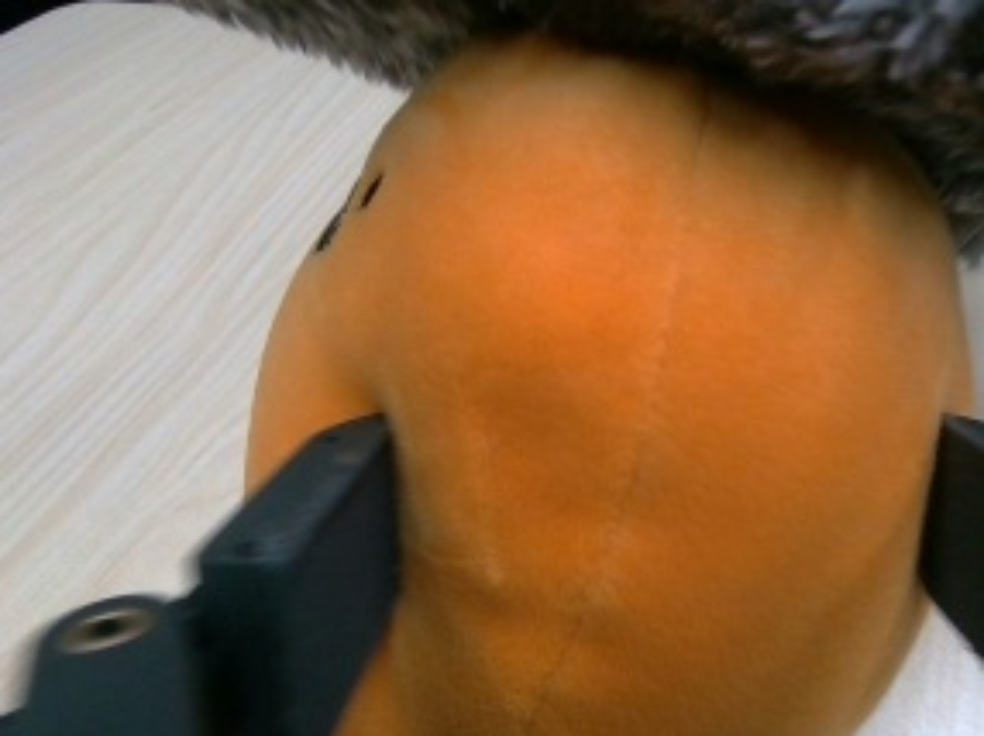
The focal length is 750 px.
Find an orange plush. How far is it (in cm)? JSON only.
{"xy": [627, 297], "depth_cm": 7.0}
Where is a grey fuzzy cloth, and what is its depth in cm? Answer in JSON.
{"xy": [978, 77], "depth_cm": 8.1}
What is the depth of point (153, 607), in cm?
6.1
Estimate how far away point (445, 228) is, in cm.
7.4
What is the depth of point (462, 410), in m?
0.07
